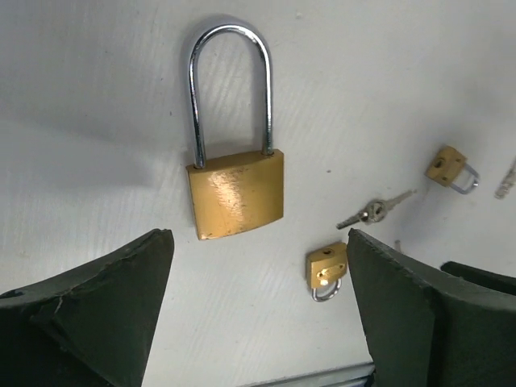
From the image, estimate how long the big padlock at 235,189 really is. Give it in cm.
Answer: Around 11.1 centimetres, longest side.
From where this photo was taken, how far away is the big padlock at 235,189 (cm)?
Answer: 17.7 centimetres or so.
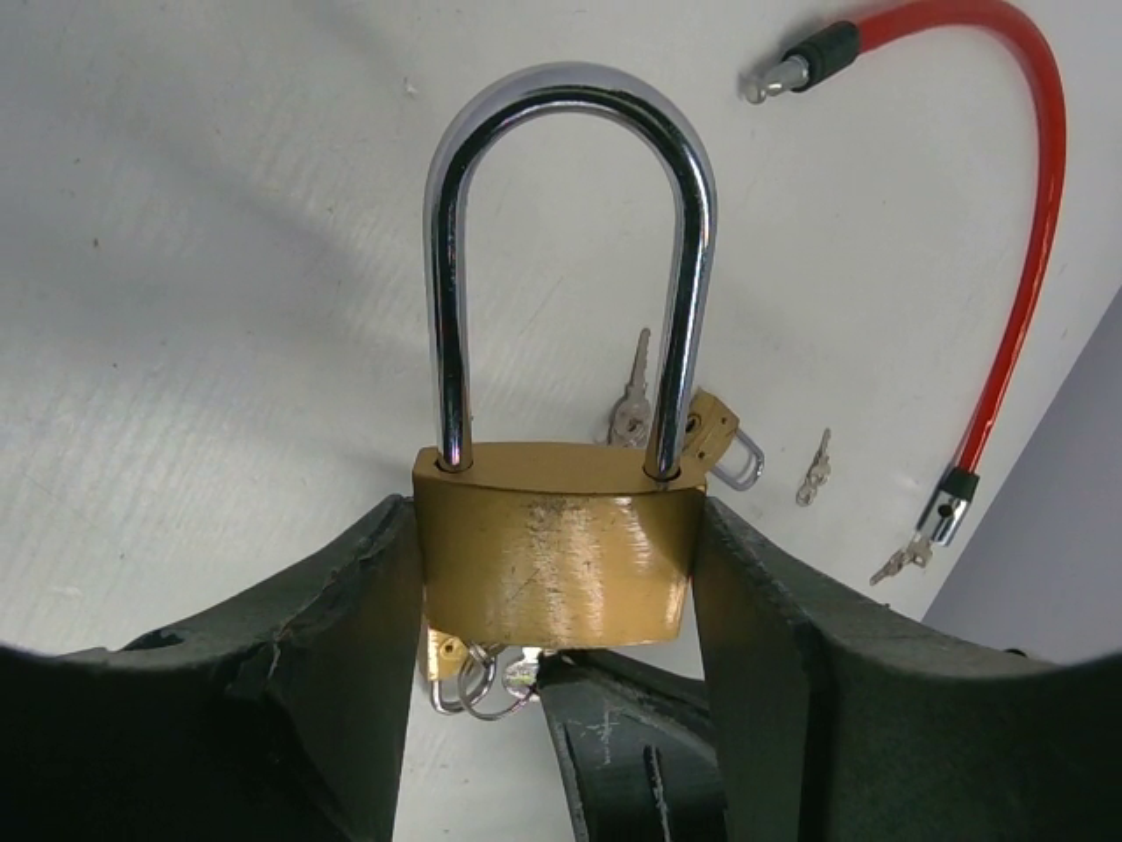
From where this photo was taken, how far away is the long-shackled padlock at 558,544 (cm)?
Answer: 13.3 centimetres or so.
